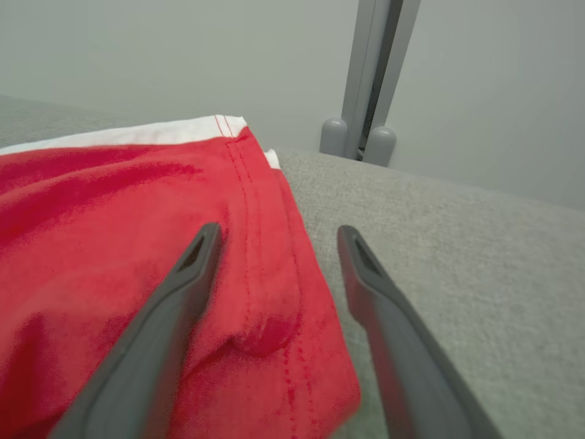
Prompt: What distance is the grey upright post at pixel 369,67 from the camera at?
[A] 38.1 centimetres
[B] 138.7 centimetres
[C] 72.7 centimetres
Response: A

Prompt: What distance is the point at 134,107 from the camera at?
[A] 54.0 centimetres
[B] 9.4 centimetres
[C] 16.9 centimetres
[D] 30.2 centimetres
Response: A

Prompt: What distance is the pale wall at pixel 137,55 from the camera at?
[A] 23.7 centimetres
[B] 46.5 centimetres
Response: B

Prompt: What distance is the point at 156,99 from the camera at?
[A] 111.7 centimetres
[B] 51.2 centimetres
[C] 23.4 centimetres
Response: B

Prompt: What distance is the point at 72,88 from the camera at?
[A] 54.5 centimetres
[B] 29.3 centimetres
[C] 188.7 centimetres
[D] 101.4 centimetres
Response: A

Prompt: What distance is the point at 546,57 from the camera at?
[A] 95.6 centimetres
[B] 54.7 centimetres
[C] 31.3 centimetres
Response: C

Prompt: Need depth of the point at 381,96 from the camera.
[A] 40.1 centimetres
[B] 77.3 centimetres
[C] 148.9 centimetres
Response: A

